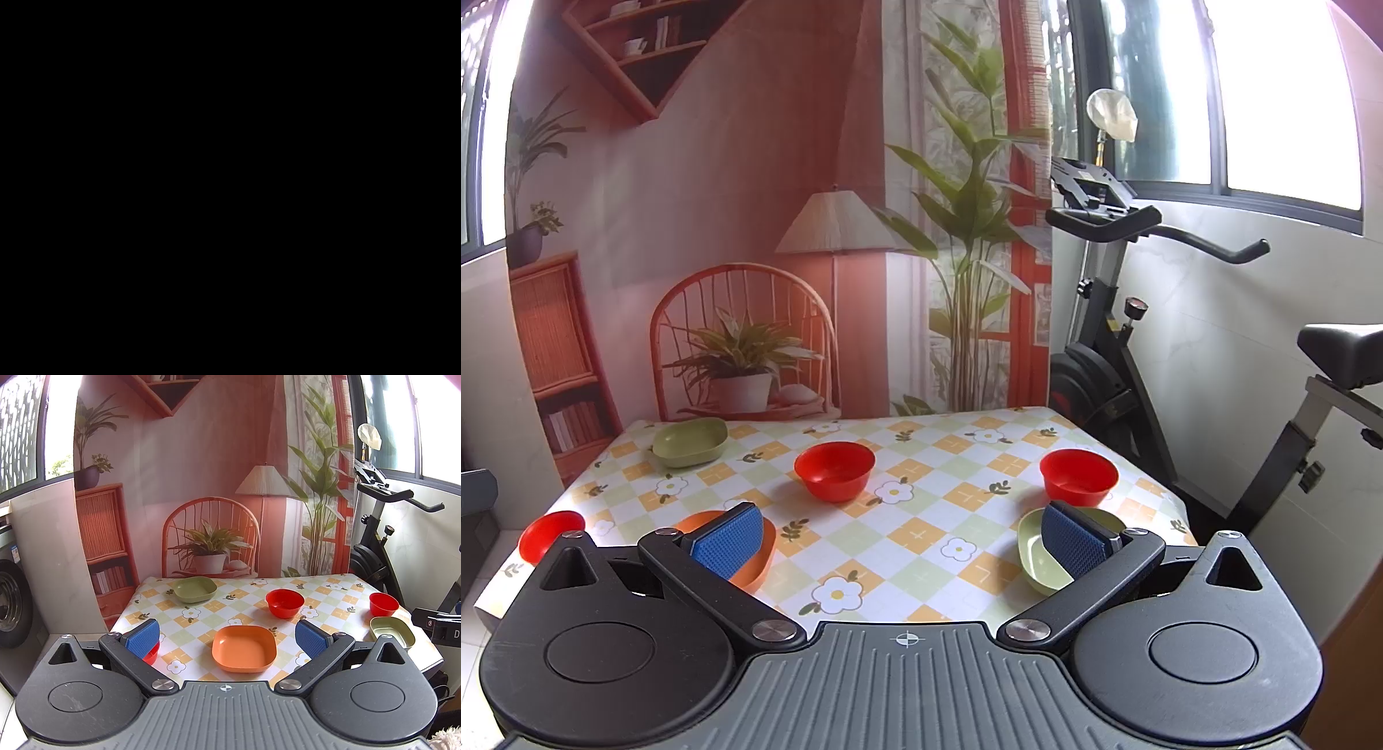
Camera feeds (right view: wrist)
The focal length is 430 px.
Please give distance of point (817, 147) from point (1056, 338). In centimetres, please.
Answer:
roughly 80.0 cm
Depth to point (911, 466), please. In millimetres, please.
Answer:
Roughly 706 mm from the viewpoint.
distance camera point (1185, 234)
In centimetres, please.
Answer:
The camera is 85.4 cm from point (1185, 234).
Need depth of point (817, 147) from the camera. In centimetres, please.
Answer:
74.4 cm from the camera.
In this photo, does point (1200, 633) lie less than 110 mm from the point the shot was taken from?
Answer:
Yep.
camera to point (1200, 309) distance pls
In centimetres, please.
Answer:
I'd estimate 93.3 cm.
